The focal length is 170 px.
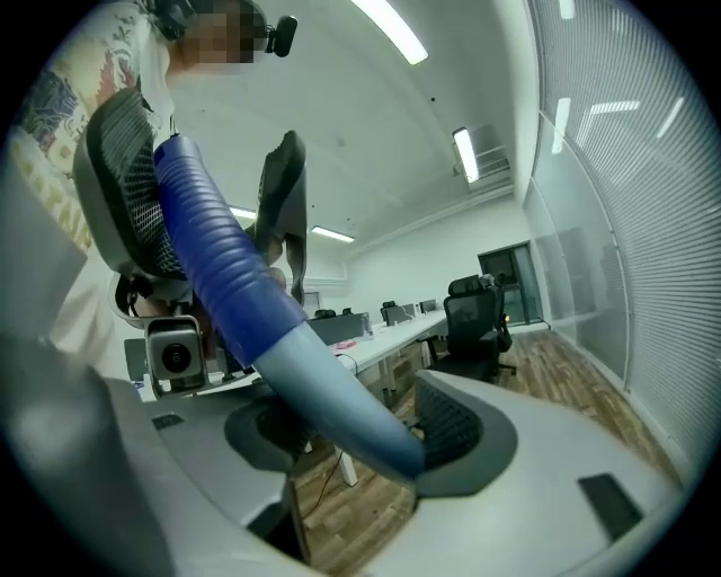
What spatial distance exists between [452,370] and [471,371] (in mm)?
164

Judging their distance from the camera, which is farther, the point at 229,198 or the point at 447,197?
the point at 447,197

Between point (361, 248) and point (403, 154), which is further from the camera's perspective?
point (361, 248)

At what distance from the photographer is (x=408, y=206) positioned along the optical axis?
13.543ft

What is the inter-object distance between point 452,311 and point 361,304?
12.907 ft

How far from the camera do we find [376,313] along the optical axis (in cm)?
505.2

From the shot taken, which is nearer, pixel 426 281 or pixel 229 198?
pixel 229 198

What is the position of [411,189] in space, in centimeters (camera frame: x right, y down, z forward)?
(108.2, -231.2, 347.9)

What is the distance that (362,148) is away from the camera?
7.627ft

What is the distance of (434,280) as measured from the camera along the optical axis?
400.4cm

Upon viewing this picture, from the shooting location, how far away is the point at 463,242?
353.2 centimetres

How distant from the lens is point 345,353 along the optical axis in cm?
115.7

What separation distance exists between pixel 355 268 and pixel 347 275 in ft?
1.335

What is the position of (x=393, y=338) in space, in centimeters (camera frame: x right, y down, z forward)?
(25.4, 41.7, 143.0)

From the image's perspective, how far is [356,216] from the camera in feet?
14.036

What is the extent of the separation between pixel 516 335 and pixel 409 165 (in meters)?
4.014

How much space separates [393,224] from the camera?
443.0 centimetres

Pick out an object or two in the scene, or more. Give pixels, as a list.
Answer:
- pale grey-blue shaft (328, 393)
